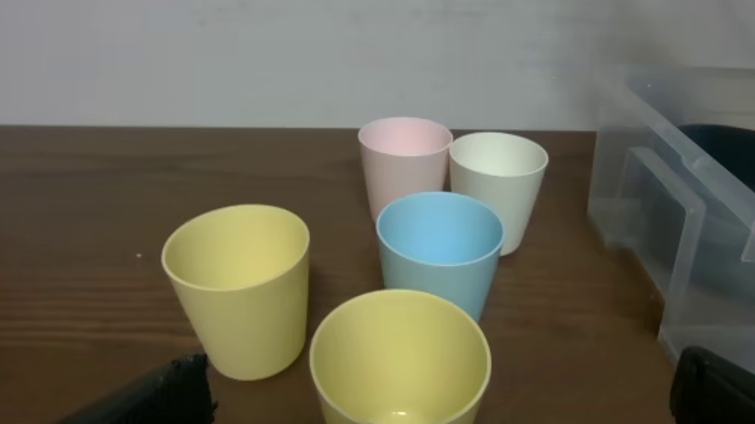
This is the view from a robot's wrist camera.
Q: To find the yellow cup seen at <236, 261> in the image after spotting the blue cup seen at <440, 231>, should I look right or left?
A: left
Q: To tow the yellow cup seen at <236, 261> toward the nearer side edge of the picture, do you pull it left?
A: yes
